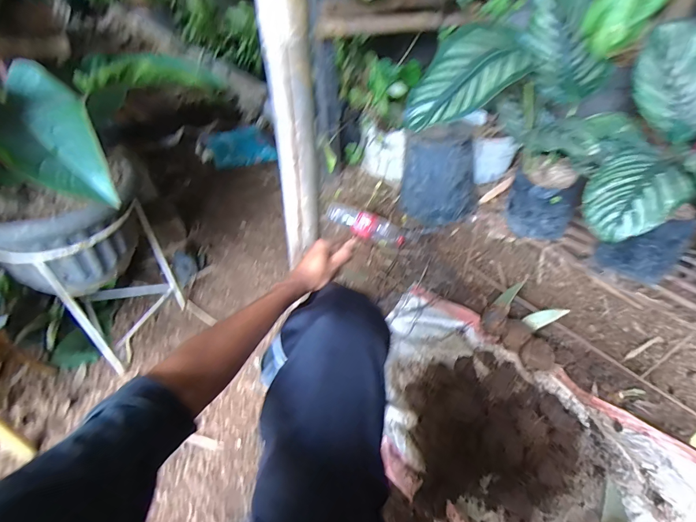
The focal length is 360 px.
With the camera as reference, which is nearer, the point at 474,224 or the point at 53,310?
the point at 53,310

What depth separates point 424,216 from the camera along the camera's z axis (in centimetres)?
140.0

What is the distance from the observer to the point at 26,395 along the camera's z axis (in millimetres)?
895

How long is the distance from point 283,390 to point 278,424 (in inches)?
1.65

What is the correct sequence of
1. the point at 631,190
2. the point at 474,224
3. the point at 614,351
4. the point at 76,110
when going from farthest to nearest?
the point at 474,224 → the point at 614,351 → the point at 631,190 → the point at 76,110

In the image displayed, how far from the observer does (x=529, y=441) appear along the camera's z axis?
74.5 centimetres

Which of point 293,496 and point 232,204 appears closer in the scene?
point 293,496

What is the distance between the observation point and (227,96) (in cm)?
236.6

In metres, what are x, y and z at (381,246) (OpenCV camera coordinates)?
(0.127, -0.054, 1.372)

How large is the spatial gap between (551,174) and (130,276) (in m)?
1.277

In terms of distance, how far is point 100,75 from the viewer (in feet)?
2.169

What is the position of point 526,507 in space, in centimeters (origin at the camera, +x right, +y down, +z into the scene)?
(35.5, 48.9, 71.0)

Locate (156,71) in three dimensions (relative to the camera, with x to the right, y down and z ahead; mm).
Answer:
(-350, -346, 653)

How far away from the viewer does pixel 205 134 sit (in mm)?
1850

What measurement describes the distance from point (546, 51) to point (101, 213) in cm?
89.3

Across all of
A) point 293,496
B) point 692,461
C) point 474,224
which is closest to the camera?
point 293,496

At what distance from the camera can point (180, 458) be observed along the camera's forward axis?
2.638 feet

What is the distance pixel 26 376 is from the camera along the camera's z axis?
89.2cm

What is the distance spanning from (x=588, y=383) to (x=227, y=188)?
150.0cm

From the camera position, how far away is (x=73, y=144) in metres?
0.473

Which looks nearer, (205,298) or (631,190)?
(631,190)

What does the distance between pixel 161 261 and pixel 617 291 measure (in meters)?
1.400

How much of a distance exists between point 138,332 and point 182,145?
118.5 cm
